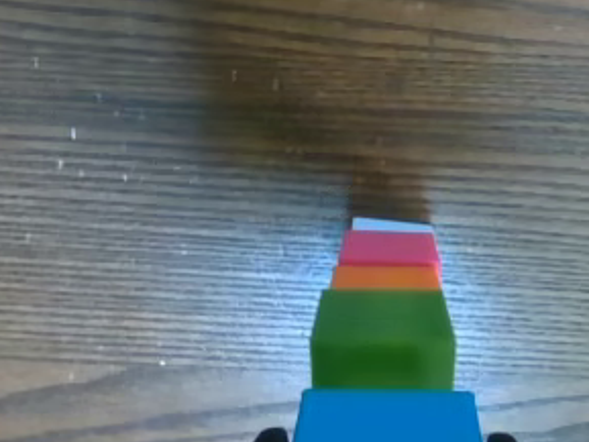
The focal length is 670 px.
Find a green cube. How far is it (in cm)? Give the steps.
Location: (382, 343)
Endpoints: (312, 338), (453, 341)
Apparent size = √((453 - 312)² + (341 - 338)²) = 141 px
True size ≈ 2.6 cm
Depth = focal length · true size / apparent size = 670 · 2.6 / 141 = 12.4 cm
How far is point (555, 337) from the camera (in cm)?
23.0
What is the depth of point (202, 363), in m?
0.23
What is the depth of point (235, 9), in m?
0.20
